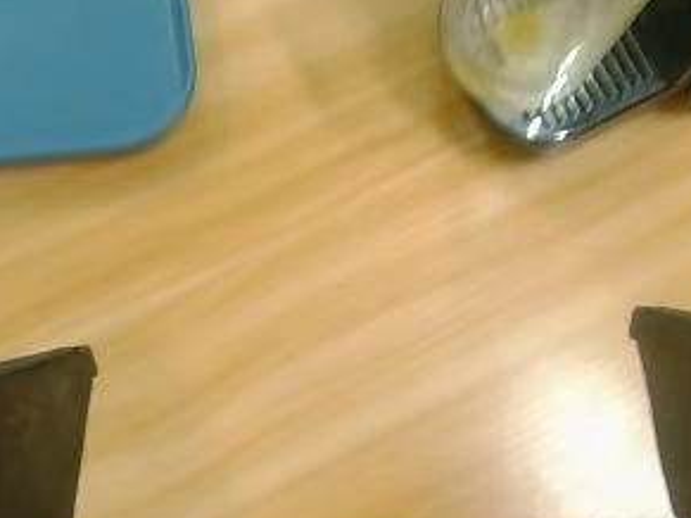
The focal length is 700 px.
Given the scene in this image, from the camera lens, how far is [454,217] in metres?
0.305

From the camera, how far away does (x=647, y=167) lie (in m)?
0.318

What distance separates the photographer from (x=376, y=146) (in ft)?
1.022

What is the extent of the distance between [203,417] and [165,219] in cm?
8.2

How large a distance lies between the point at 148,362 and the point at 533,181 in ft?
0.582

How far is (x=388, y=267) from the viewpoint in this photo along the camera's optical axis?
0.972 feet

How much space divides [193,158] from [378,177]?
0.077m

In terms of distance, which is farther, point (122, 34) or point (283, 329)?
point (122, 34)

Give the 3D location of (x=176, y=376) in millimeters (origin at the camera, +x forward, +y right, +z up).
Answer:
(276, -67, -46)

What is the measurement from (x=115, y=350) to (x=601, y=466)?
0.664 ft

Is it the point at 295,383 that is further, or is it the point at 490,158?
the point at 490,158

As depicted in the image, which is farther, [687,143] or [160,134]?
[687,143]

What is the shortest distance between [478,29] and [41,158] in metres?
0.173

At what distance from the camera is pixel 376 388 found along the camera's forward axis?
28.1 cm

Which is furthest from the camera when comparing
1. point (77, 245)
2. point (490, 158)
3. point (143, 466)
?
point (490, 158)

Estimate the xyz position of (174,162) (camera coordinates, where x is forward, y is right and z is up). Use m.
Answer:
(0.302, -0.070, 0.038)

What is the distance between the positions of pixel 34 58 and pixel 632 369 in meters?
0.277

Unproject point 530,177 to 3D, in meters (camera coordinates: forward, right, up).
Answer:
(0.313, 0.079, 0.034)

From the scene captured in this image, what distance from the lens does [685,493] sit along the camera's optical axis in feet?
0.325

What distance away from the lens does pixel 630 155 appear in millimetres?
319

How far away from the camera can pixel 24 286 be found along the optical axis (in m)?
0.283

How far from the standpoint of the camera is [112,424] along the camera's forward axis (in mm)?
269

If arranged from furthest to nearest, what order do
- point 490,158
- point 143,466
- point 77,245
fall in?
point 490,158 → point 77,245 → point 143,466
